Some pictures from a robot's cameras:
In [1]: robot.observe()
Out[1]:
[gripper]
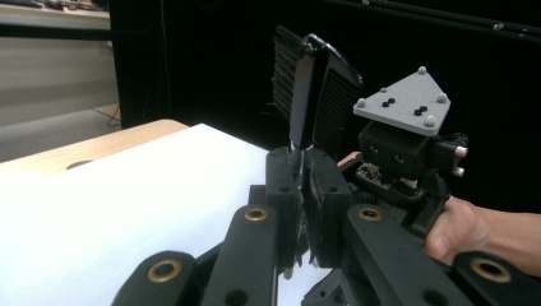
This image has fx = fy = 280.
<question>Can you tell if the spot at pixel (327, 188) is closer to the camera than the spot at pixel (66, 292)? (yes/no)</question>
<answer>yes</answer>
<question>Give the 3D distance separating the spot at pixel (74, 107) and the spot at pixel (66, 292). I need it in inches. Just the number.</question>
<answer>60.6</answer>
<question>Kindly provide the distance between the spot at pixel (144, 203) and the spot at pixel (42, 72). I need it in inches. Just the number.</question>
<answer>52.5</answer>
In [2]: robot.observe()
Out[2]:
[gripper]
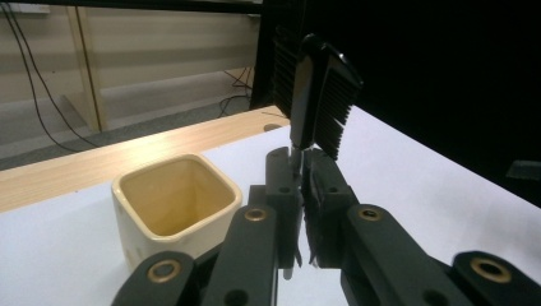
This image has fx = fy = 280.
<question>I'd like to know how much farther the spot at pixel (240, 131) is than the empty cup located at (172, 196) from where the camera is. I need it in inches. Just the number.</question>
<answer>10.4</answer>
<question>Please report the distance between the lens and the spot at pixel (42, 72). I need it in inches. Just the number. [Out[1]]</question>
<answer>49.4</answer>
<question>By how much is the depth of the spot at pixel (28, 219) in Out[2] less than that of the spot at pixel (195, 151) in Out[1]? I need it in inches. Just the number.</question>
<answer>8.5</answer>
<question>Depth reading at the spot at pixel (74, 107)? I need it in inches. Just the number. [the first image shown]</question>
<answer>57.4</answer>
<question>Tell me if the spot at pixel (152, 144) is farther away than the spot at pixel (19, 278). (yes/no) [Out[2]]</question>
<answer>yes</answer>
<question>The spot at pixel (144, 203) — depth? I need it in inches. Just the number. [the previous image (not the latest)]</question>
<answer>13.9</answer>
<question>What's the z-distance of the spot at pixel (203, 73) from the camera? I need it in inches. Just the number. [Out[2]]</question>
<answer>66.4</answer>
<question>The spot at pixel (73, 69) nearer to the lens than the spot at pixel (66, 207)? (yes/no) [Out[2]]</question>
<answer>no</answer>
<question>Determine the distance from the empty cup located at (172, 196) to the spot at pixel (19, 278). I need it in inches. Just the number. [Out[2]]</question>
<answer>5.7</answer>
